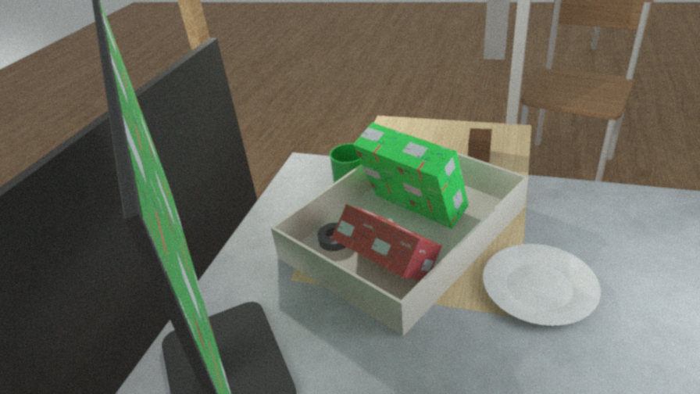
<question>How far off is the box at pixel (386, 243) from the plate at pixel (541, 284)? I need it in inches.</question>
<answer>10.7 inches</answer>
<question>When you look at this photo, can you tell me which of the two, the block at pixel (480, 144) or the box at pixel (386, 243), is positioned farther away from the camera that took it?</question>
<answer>the block</answer>
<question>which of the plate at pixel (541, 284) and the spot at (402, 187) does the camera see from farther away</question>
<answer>the spot at (402, 187)</answer>
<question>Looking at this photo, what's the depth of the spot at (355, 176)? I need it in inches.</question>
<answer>42.4 inches</answer>
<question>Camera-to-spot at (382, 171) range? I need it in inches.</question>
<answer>39.5 inches</answer>
